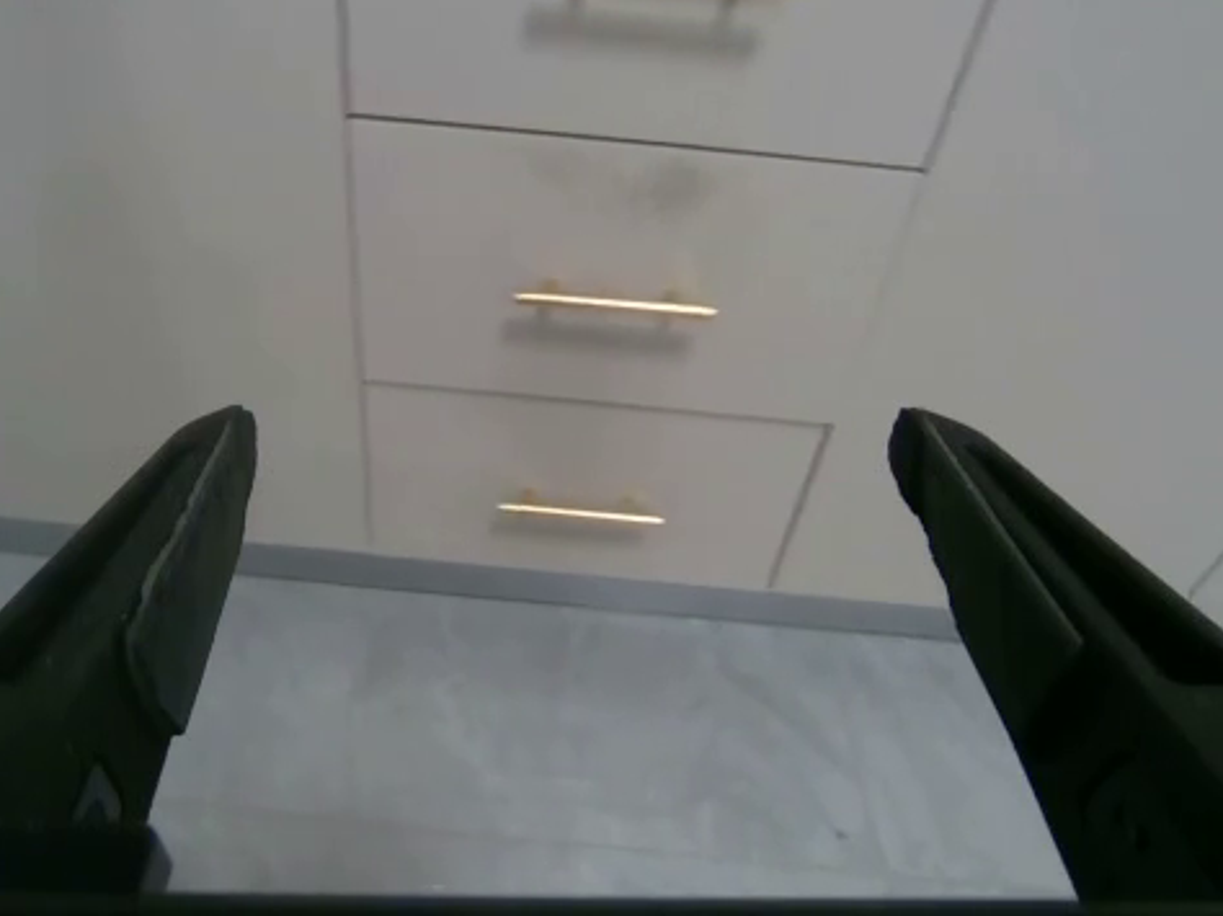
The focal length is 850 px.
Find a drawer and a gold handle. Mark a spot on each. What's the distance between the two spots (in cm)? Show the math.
Drawer: pixel (708, 473), depth ≈ 80.6 cm
Gold handle: pixel (525, 507), depth ≈ 83.9 cm
Gap across the image ≈ 17.8 cm
Depth gap = 83.9 − 80.6 = 3.3 cm
Distance = √(gap across the image² + depth gap²) = √(17.8² + 3.3²) = 18.1 cm
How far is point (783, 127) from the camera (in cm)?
58.8
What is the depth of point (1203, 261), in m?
0.639
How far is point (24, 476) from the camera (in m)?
0.859
